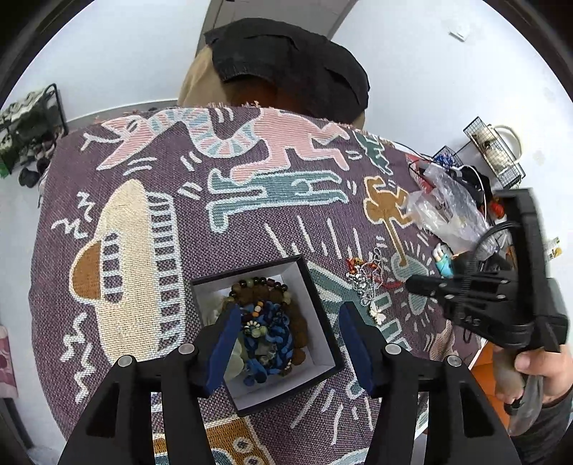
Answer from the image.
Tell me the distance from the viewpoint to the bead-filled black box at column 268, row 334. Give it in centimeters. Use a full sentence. Relative to the camera, the bead-filled black box at column 268, row 334 sits at a depth of 19.0 cm.
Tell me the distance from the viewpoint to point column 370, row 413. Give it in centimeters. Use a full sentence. From the viewpoint of this photo, point column 370, row 413 is 21.4 cm away.
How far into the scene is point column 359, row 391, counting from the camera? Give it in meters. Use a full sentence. Point column 359, row 391 appears at a camera distance of 0.224 m.
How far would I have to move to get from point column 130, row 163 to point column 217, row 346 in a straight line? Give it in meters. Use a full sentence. The actual distance between point column 130, row 163 and point column 217, row 346 is close to 0.285 m.
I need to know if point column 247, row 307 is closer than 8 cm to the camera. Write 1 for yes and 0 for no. 0
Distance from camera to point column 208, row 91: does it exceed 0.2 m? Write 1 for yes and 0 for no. 1
